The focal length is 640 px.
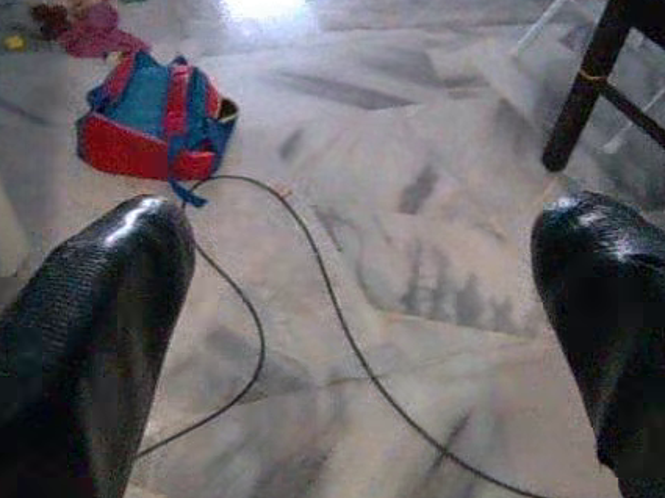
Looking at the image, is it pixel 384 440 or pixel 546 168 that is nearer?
pixel 384 440

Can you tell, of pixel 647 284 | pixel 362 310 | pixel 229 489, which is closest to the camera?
pixel 647 284

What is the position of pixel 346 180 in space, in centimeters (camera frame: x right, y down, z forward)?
(2.7, -13.1, 121.7)

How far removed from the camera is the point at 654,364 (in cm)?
7.0

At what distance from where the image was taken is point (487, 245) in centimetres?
113.0

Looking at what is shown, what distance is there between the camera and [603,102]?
1463 mm

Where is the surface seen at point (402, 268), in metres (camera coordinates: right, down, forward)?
(0.117, 0.031, 1.078)

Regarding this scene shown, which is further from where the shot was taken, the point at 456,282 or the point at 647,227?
the point at 456,282

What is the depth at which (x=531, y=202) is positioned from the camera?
47.89 inches

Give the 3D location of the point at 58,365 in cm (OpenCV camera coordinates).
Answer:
(-2.6, 1.1, 6.1)

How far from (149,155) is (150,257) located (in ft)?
3.676

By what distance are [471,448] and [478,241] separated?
0.384 meters

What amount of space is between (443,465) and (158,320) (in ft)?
2.759

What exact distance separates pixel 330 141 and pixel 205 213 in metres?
0.315

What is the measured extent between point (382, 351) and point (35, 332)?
0.922 m

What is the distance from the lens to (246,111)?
1.336m

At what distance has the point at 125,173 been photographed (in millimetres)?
1169

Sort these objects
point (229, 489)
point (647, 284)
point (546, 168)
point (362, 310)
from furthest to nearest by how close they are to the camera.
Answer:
1. point (546, 168)
2. point (362, 310)
3. point (229, 489)
4. point (647, 284)

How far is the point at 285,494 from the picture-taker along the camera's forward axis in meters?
0.825

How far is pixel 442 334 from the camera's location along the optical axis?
0.996 metres

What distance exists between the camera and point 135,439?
0.079 metres

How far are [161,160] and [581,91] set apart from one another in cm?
77.2

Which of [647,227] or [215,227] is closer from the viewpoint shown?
[647,227]
